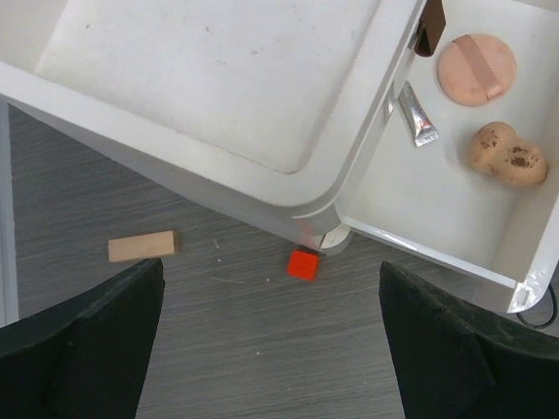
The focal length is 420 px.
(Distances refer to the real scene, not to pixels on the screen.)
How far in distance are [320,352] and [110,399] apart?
0.330 metres

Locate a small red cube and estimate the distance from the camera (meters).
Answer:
(302, 264), 0.401 meters

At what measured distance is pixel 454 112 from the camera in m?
0.341

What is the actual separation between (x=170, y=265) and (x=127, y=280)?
13.44 inches

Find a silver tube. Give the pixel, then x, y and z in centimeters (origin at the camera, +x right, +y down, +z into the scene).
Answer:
(417, 115), at (11.0, -7.5, 33.9)

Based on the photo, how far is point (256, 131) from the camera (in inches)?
8.04

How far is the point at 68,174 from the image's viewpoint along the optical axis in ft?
1.613

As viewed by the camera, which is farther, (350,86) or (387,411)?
(387,411)

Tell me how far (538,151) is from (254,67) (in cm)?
20.9

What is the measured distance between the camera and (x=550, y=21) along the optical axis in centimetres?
34.4

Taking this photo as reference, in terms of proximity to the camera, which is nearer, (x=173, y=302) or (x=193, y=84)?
(x=193, y=84)

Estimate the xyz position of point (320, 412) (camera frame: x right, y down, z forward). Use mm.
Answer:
(39, 194, 397)

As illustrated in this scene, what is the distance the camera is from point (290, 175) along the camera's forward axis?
7.28 inches

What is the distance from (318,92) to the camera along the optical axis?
0.202 m

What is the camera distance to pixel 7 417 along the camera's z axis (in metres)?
0.063

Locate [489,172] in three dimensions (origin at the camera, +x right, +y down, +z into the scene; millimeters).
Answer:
(154, -27, 310)

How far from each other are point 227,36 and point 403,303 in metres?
0.161

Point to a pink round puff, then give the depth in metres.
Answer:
[475,69], 0.332 metres

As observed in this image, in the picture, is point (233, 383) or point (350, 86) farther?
point (233, 383)

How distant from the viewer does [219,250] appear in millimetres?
442
